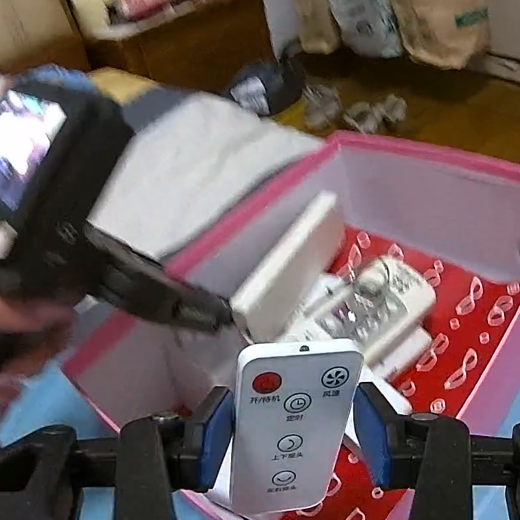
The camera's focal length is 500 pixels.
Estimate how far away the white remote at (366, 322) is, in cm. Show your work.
Real size ≈ 5.6 cm
Edge pixels: (340, 289), (390, 352)
Size in the image = √((390 − 340)² + (352 − 289)²) = 80 px
Depth = focal length × real size ÷ size in the image = 500 × 5.6 ÷ 80 = 35.0 cm
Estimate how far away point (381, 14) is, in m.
1.375
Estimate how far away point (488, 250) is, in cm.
35.7
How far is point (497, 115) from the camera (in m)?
1.418
